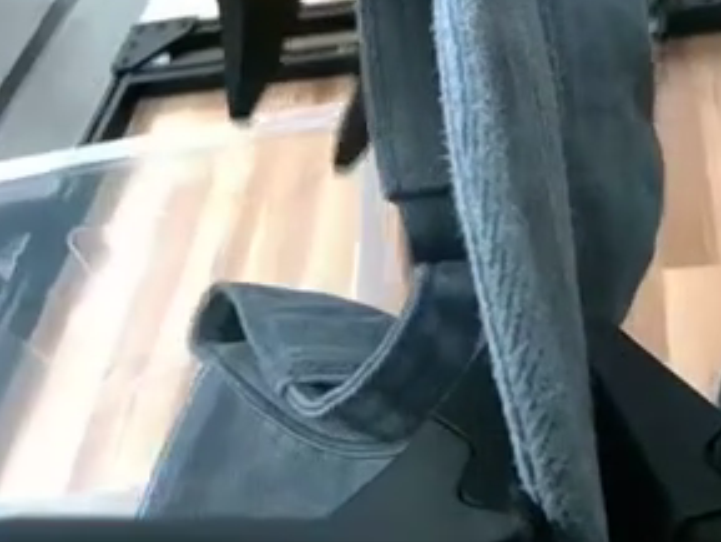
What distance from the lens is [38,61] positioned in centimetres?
260.9

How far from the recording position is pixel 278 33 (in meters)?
0.348

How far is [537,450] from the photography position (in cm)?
6.8

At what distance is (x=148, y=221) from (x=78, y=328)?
0.302 ft

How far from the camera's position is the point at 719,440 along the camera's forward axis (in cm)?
6.8

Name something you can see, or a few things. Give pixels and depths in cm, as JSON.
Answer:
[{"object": "hat", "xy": [535, 418], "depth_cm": 7.3}]

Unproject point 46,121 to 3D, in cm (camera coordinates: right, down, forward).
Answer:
(-86.3, -42.3, 239.9)

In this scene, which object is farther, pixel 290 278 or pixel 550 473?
pixel 290 278

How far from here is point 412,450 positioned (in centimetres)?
7.0

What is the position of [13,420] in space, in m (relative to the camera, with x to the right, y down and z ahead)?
(-0.206, 0.090, 0.536)

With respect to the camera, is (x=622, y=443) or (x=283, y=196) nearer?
(x=622, y=443)

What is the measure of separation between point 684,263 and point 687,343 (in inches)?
2.09

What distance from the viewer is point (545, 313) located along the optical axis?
7.7 centimetres

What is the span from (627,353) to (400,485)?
38 mm

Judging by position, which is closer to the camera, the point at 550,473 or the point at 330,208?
the point at 550,473

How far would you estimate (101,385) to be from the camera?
538 mm

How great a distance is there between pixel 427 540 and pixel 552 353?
42 mm

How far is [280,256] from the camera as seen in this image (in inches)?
21.86
